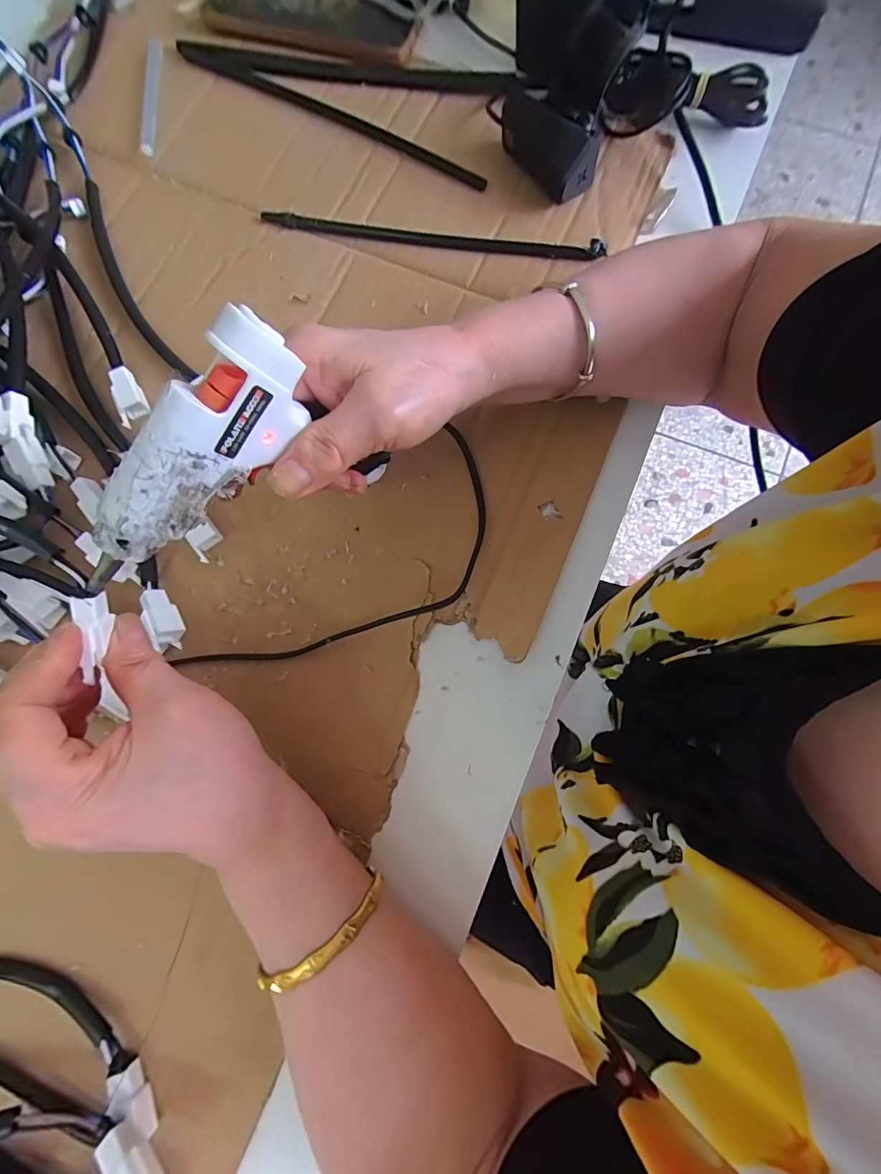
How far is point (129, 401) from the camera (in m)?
0.286
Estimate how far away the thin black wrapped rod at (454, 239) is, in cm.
31.5
